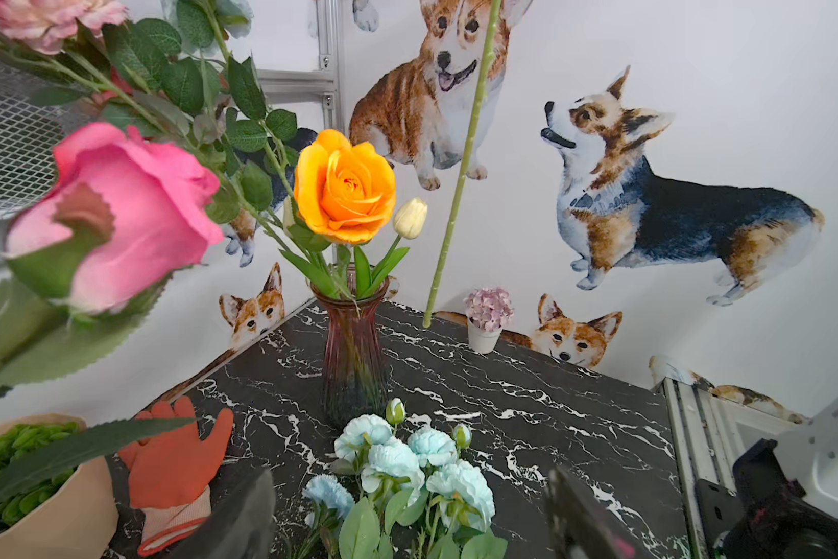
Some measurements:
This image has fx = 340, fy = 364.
Prompt: If the orange rose located at (346,179) is tapped gently on its right side as the camera sees it, so it shifts a bit, are the orange-red glove located at (172,462) and the orange rose located at (346,179) closer together or further apart afterwards?
a: further apart b: closer together
Response: b: closer together

Prompt: If I exchange the positions of the orange-red glove located at (172,462) and the orange rose located at (346,179), which way does the orange rose located at (346,179) travel in this photo, left or right?
a: right b: left
Response: b: left

Prompt: In a y-up frame laid over the photo, is the y component of the offset vector from the vase located at (353,377) toward the orange rose located at (346,179) positive or negative?
a: negative b: positive
Response: b: positive

